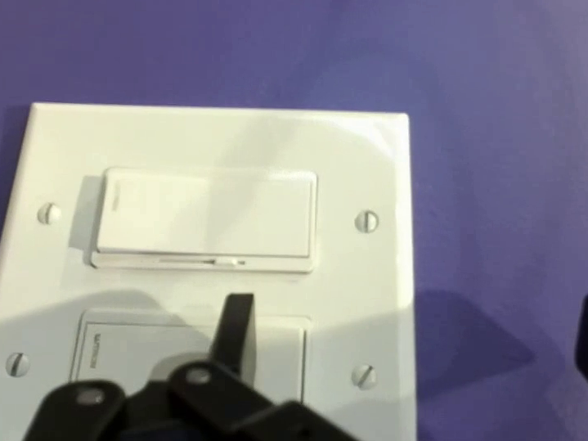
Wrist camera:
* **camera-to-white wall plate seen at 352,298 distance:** 17.1cm
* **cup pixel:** Can't see any cup
